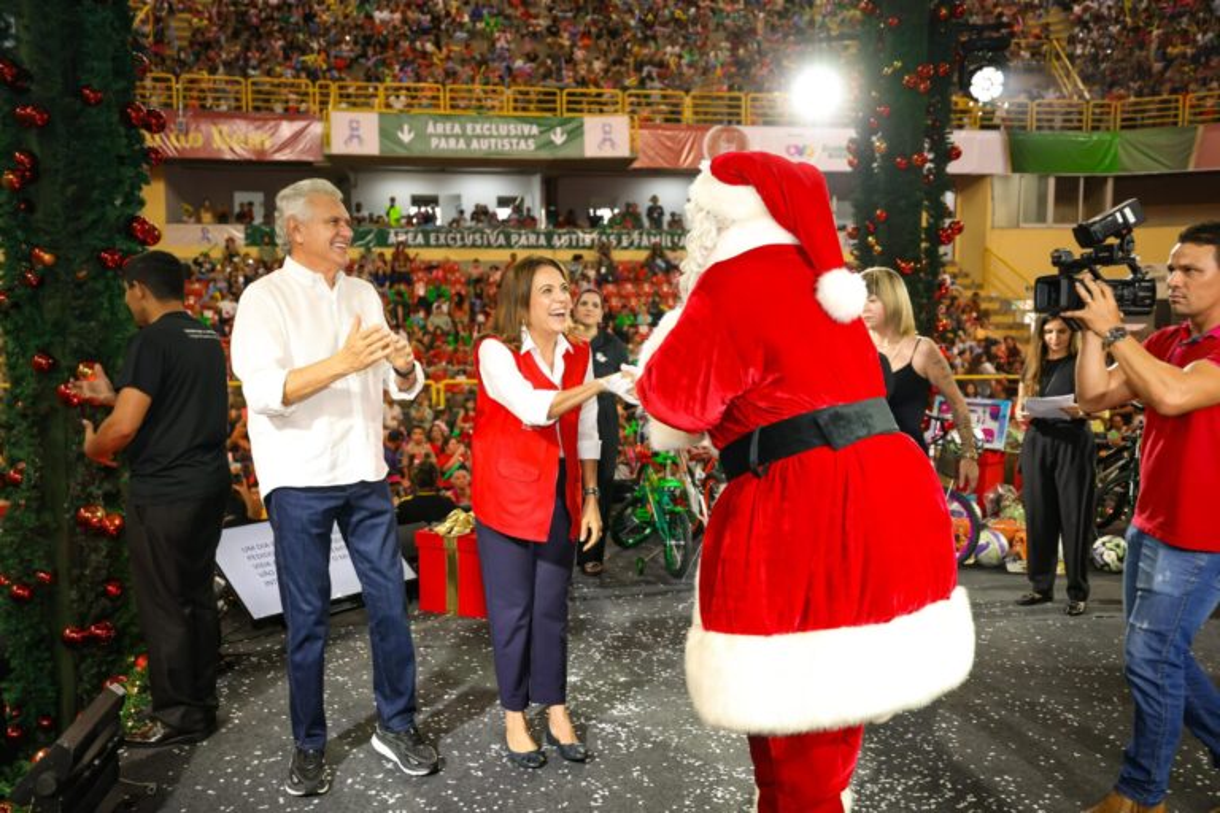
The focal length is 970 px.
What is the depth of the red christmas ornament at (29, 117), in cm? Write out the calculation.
Endpoints: (13, 112), (50, 119)
Physical span ≈ 12.4 cm
Span in the image = √((50 − 13)² + (119 − 112)²) = 38 px
Distance = focal length × physical span / span in the image = 970 × 12.4 / 38 = 316.5 cm
